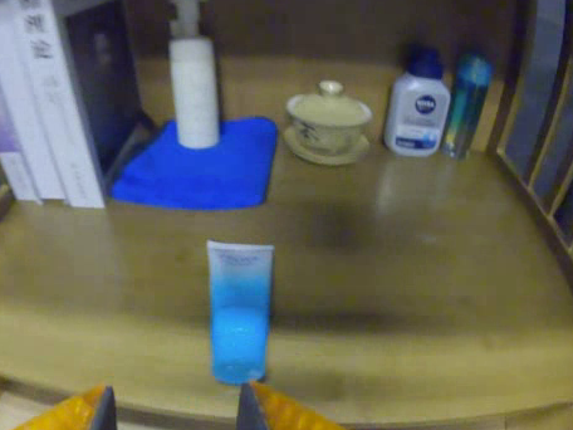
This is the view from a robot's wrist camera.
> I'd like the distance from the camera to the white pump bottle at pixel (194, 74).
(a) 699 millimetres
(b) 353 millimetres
(b)
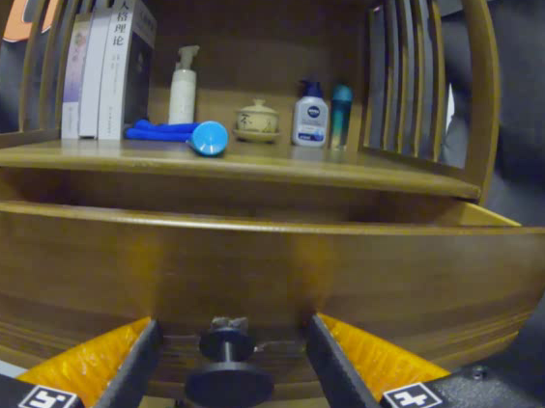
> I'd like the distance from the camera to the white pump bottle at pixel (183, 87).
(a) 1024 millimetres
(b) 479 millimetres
(b)
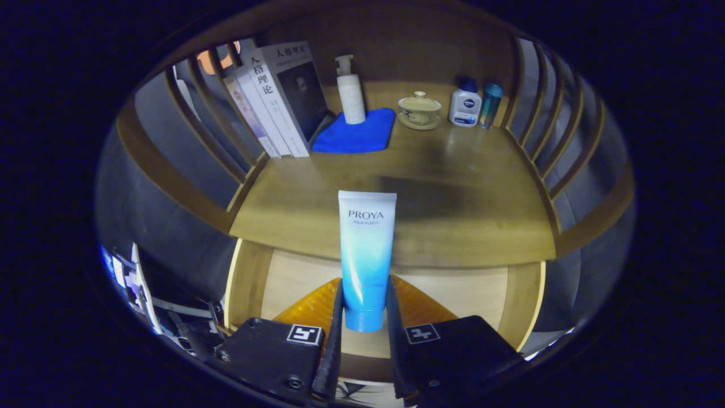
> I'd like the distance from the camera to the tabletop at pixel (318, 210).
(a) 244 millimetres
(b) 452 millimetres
(a)
